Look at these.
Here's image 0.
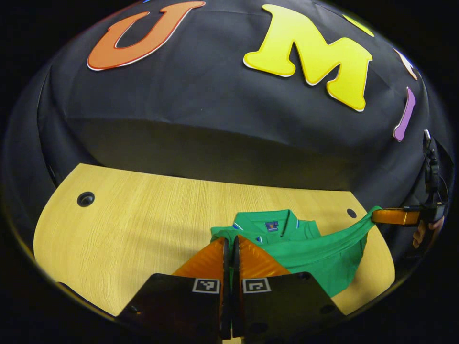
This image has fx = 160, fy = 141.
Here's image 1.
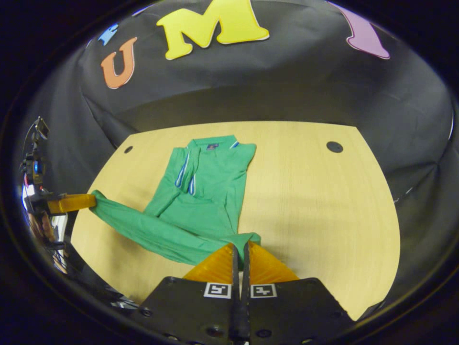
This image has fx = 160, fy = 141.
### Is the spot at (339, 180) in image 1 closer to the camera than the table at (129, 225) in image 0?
no

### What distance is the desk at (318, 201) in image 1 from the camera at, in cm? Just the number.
28.5

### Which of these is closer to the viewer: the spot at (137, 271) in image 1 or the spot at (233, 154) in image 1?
spot at (137, 271) in image 1

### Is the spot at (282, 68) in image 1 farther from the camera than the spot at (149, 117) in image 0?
yes

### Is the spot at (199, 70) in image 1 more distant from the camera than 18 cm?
yes

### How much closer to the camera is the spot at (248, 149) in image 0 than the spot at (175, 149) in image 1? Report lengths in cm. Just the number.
17.3

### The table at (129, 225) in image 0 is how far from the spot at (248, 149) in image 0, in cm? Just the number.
31.2

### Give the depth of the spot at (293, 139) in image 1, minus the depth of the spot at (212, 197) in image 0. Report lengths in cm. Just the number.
8.7

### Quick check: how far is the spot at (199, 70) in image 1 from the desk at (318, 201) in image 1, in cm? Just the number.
54.2

